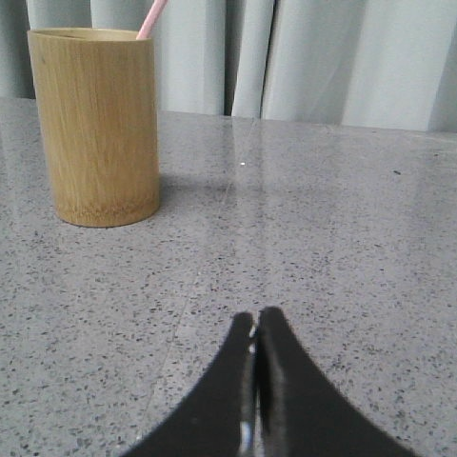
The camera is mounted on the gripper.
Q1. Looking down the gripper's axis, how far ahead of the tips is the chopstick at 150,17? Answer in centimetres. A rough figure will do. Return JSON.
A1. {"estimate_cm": 24}

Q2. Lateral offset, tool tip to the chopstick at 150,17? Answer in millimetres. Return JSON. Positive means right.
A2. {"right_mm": -74}

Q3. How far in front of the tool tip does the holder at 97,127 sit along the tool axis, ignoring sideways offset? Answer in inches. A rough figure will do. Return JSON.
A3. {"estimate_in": 8}

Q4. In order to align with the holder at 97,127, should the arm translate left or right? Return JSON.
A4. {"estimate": "left"}

